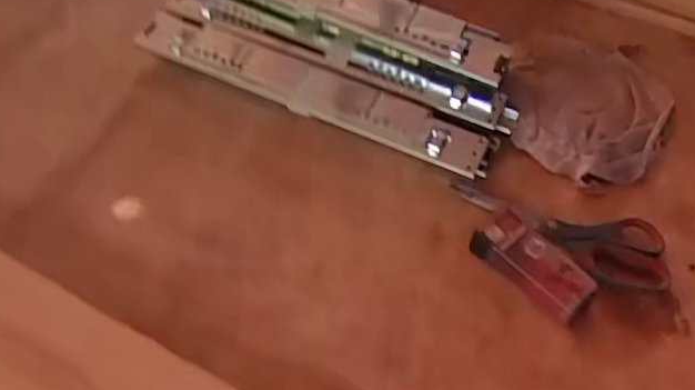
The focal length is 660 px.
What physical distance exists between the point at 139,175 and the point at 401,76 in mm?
280

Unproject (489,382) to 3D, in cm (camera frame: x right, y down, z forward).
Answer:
(11.3, 15.0, 52.7)

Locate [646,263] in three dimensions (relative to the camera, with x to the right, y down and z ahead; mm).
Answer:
(262, 60, 576)

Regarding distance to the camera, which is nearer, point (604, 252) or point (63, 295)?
point (63, 295)

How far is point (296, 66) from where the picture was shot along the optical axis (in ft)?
2.216

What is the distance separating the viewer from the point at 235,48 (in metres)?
0.690

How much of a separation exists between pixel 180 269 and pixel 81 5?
40.2cm

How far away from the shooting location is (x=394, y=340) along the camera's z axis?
548 millimetres

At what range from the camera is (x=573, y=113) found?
0.666 meters

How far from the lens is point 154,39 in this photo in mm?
703

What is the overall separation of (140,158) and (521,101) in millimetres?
378

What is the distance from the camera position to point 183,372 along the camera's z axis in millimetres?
497

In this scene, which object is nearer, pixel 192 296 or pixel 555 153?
pixel 192 296

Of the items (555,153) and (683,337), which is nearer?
(683,337)

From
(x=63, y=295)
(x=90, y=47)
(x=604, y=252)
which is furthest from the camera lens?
(x=90, y=47)

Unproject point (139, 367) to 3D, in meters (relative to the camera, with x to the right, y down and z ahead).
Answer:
(-0.154, 0.127, 0.495)

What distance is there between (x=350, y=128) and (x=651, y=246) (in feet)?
0.975

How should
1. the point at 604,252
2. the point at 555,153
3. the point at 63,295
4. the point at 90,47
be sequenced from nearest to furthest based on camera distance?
the point at 63,295
the point at 604,252
the point at 555,153
the point at 90,47

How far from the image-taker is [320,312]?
56.0cm

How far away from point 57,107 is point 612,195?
565 mm

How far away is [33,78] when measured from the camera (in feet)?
2.301

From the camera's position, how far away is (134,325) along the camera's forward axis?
53.9 cm

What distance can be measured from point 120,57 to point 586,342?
536 mm
